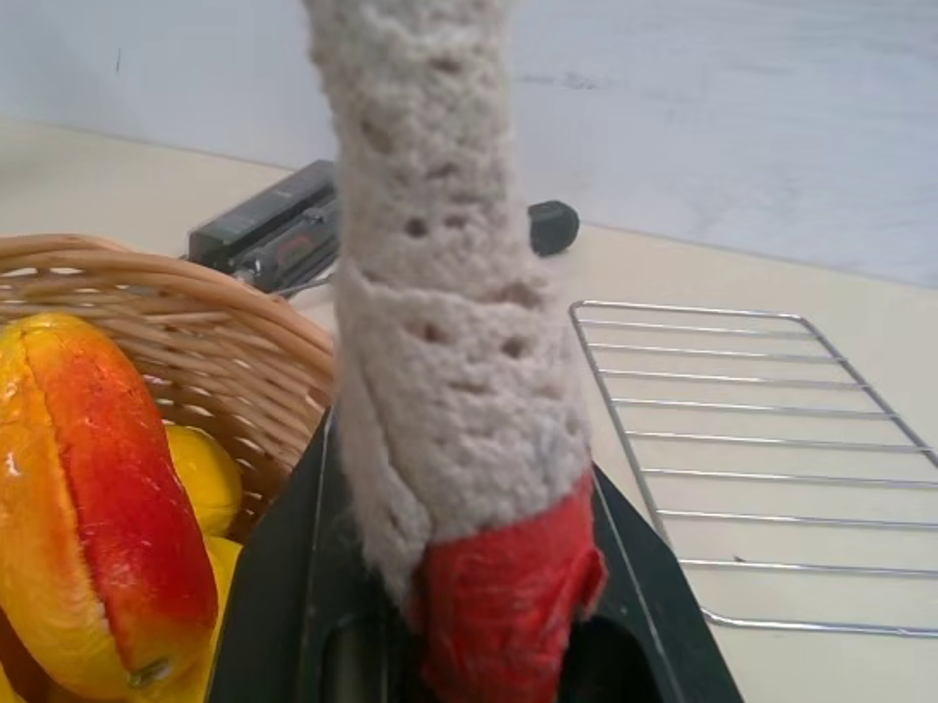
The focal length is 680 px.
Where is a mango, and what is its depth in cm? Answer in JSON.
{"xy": [81, 523], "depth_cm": 13.8}
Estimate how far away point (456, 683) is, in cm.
6.2
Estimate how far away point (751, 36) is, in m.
0.468
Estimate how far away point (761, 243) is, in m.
0.532
